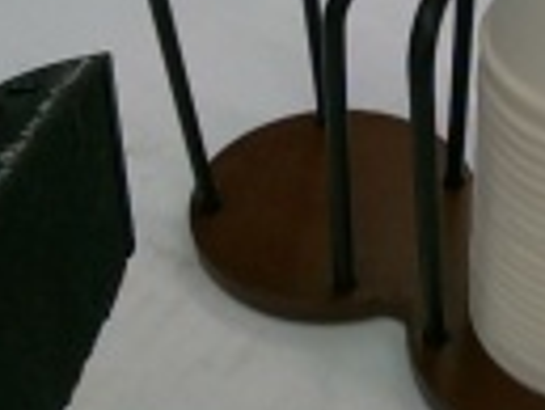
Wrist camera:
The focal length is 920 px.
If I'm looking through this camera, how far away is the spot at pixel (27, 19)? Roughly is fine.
48 centimetres
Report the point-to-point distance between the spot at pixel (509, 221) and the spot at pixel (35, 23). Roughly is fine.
32 centimetres
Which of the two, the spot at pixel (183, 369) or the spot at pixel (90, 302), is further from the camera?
the spot at pixel (183, 369)
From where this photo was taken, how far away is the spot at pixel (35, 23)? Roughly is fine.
48 centimetres
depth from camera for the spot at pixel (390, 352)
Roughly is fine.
30 centimetres
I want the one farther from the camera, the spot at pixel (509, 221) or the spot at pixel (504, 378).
the spot at pixel (504, 378)
